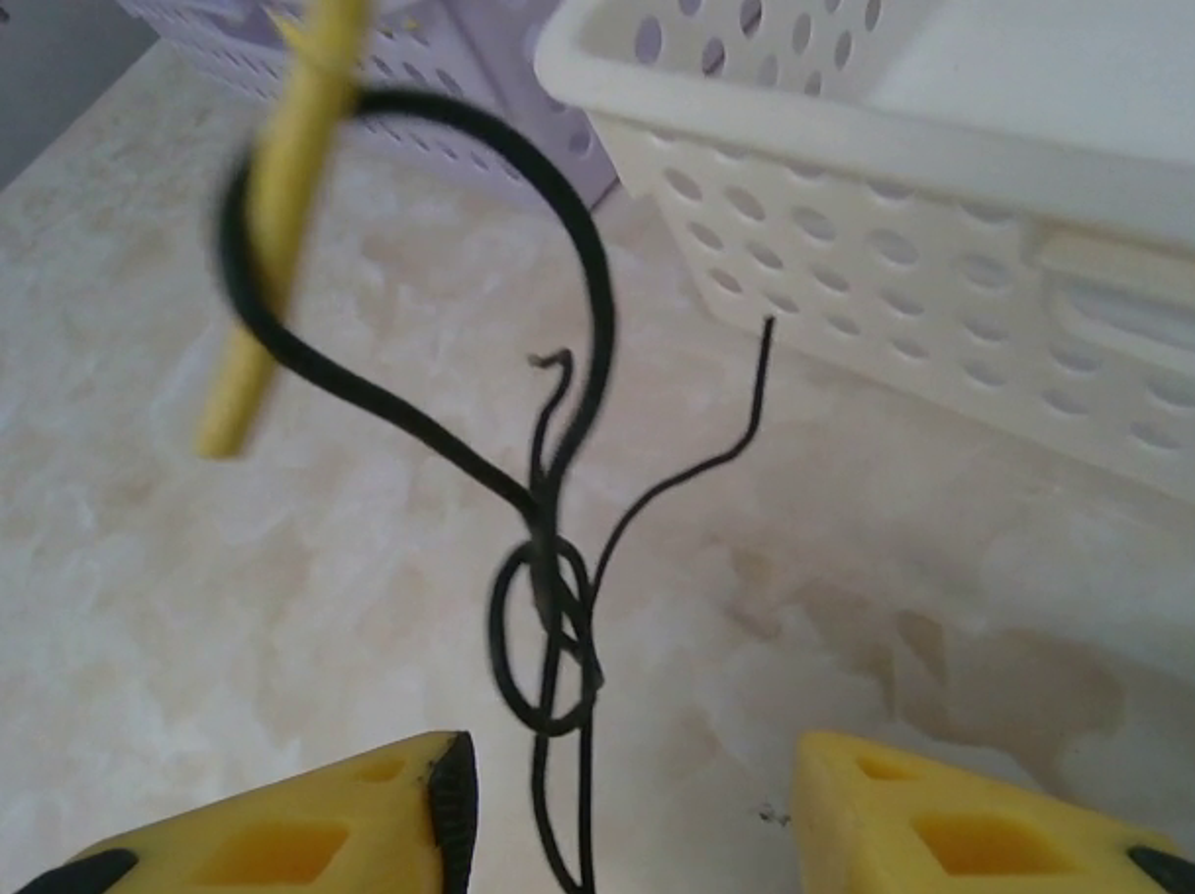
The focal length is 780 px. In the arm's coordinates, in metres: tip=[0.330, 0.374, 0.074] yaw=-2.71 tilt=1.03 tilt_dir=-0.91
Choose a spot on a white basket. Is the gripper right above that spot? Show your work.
White basket: pixel (984, 200)
Spot straight below the gripper: (747, 828)
Gap right in the picture ≈ 0.052 m
Gap up in the picture ≈ 0.059 m
Picture right, in the arm's axes = (cos(yaw), sin(yaw)) = (cos(-2.71), sin(-2.71)) = (-0.908, -0.418)
Picture up, in the arm's axes = (-sin(yaw), cos(yaw)) = (0.418, -0.908)
Move = gap right × picture right + gap up × picture up = 0.052 × (-0.908, -0.418) + 0.059 × (0.418, -0.908) = (-0.023, -0.075) m
New position = tip + move = (0.330, 0.374) + (-0.023, -0.075) = (0.307, 0.299) m
Distance to move = √((-0.023)² + (-0.075)²) = 0.078 m
Lined up (within 0.02 m)? 0.078 ≥ 0.02, so no
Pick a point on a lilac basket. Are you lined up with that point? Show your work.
Lilac basket: pixel (467, 49)
Spot straight below the gripper: (747, 828)
Gap right in the picture ≈ -0.035 m
Gap up in the picture ≈ 0.156 m
Picture right, in the arm's axes = (cos(yaw), sin(yaw)) = (cos(-2.71), sin(-2.71)) = (-0.908, -0.418)
Picture up, in the arm's axes = (-sin(yaw), cos(yaw)) = (0.418, -0.908)
Move = gap right × picture right + gap up × picture up = -0.035 × (-0.908, -0.418) + 0.156 × (0.418, -0.908) = (0.097, -0.127) m
New position = tip + move = (0.330, 0.374) + (0.097, -0.127) = (0.427, 0.247) m
Distance to move = √(0.097² + (-0.127)²) = 0.160 m
Lined up (within 0.02 m)? 0.160 ≥ 0.02, so no
